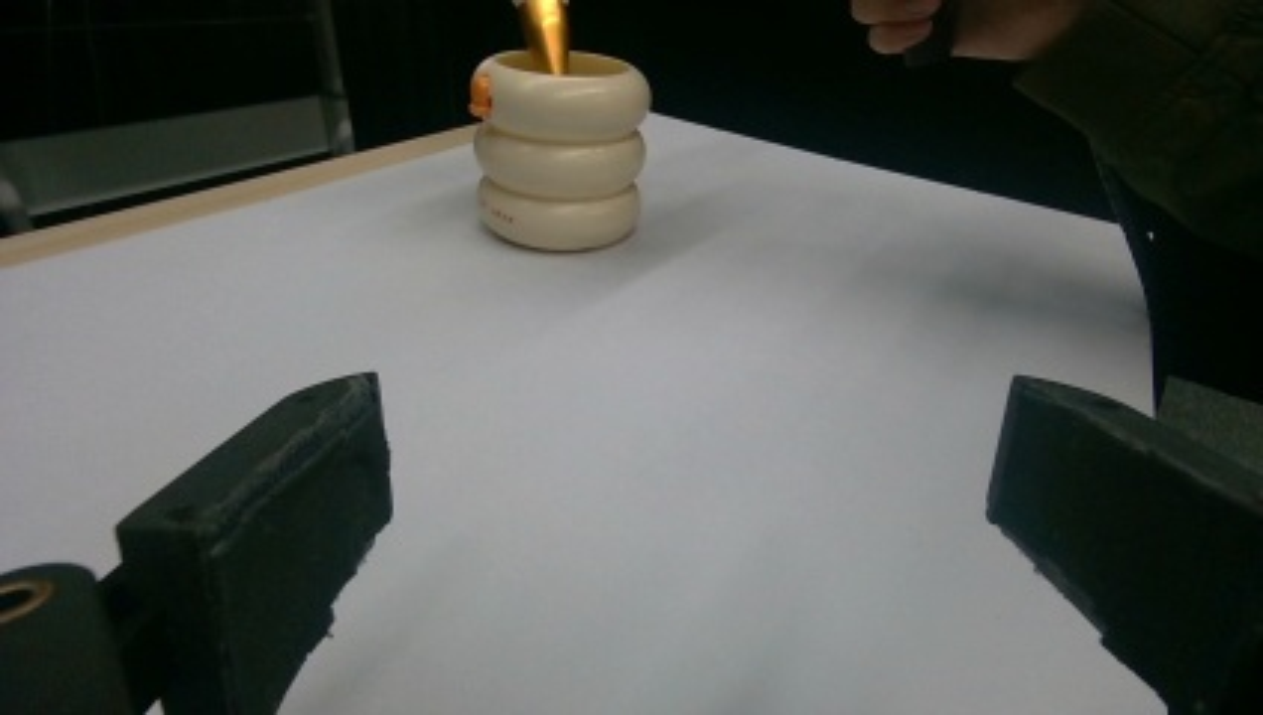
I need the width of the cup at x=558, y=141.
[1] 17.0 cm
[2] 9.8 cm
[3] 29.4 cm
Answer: [2] 9.8 cm
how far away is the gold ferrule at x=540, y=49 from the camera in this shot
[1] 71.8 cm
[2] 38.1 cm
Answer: [2] 38.1 cm
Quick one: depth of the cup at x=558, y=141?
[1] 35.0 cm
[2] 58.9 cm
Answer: [1] 35.0 cm
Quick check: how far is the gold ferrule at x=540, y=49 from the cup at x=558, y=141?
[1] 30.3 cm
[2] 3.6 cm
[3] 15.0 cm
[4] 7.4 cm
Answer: [4] 7.4 cm
